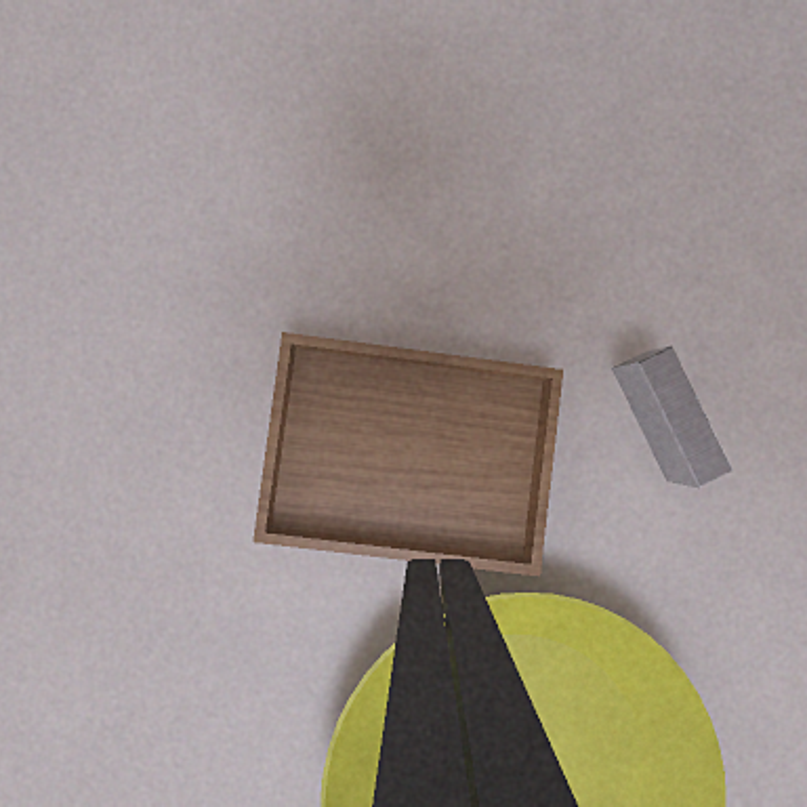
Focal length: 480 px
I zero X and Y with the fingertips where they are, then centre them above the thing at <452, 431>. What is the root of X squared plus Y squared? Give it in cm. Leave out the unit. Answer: 2.2
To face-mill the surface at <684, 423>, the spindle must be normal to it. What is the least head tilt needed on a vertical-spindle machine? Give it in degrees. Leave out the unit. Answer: 1
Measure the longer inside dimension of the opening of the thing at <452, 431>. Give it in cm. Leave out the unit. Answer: 10.7
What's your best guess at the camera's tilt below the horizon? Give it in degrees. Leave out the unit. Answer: 86
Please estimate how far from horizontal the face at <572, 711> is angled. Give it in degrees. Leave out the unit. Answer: 0
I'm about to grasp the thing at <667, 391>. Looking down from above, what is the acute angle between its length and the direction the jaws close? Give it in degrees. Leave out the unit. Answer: 65
